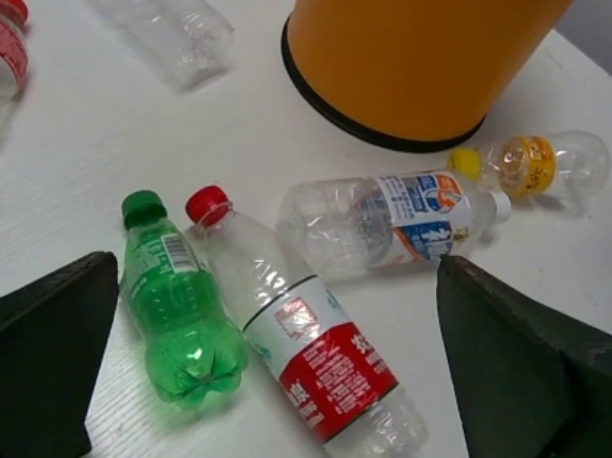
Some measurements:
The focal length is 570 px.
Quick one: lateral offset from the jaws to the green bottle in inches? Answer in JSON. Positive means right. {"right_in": -2.6}
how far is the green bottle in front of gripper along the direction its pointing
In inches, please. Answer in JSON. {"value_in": 3.2}
